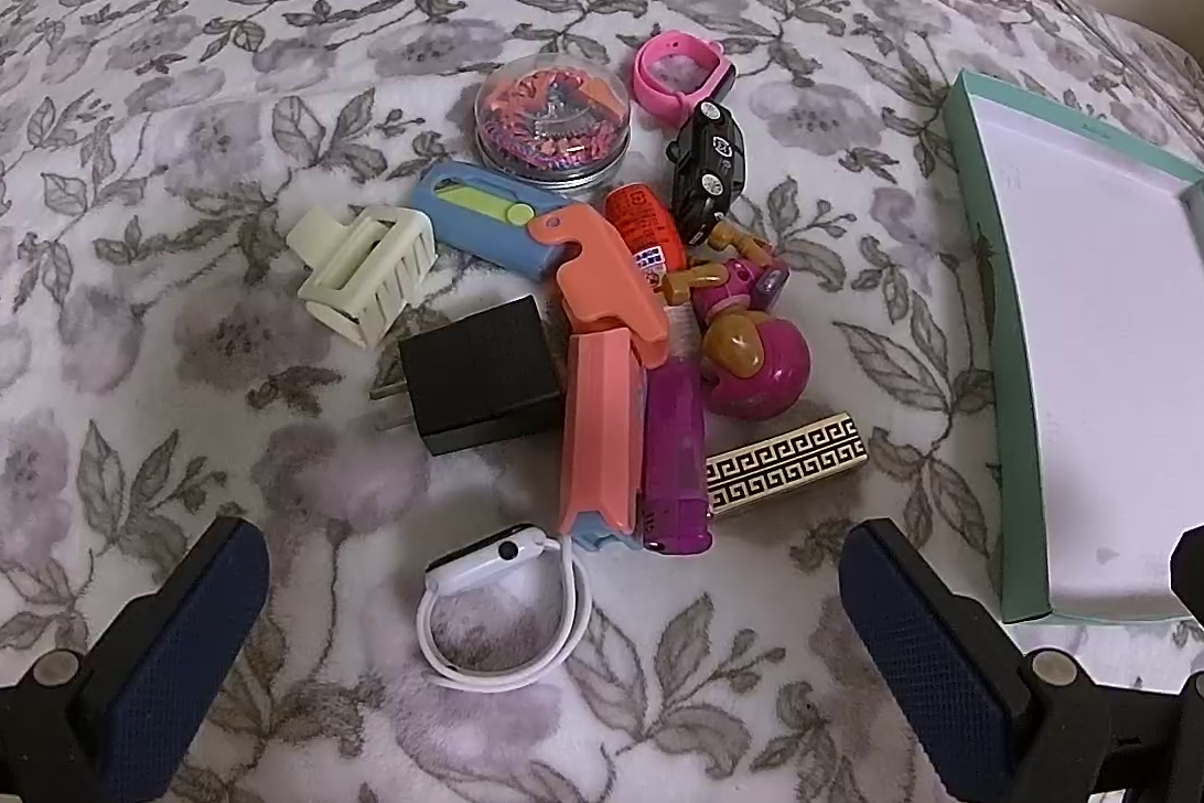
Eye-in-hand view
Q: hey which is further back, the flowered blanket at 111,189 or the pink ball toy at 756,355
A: The flowered blanket
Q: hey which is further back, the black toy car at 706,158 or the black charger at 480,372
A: The black toy car
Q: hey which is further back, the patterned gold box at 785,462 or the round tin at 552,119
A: The round tin
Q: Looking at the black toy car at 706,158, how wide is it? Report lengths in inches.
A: 1.3 inches
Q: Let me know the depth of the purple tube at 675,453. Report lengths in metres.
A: 0.215 metres
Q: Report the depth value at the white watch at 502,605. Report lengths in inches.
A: 8.4 inches
